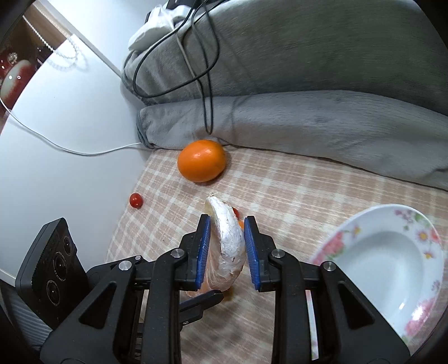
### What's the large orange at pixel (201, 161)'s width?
3.0 inches

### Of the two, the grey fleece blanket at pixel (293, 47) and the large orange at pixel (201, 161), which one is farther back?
the large orange

